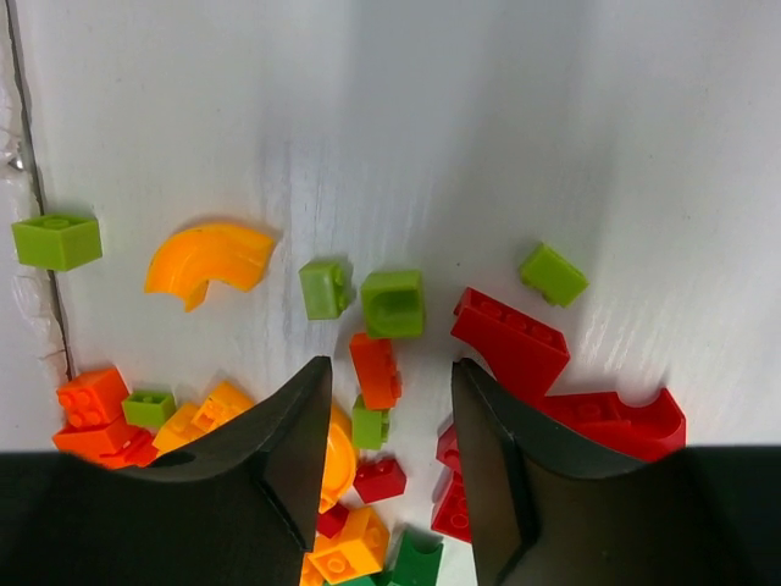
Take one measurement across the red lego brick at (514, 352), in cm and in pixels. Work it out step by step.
True span ≈ 3.2 cm
Opposite edges: (456, 323), (558, 375)
Span in the image = √((558 − 456)² + (375 − 323)²) = 114 px
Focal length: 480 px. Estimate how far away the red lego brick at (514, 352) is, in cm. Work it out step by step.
Distance from the camera = focal length × true span / span in the image = 480 × 3.2 / 114 = 13.5 cm
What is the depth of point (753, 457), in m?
0.03
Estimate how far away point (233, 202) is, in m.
0.14
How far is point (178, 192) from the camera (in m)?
0.14
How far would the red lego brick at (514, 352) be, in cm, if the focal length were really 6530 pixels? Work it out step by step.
Distance from the camera = focal length × true span / span in the image = 6530 × 3.2 / 114 = 183.3 cm
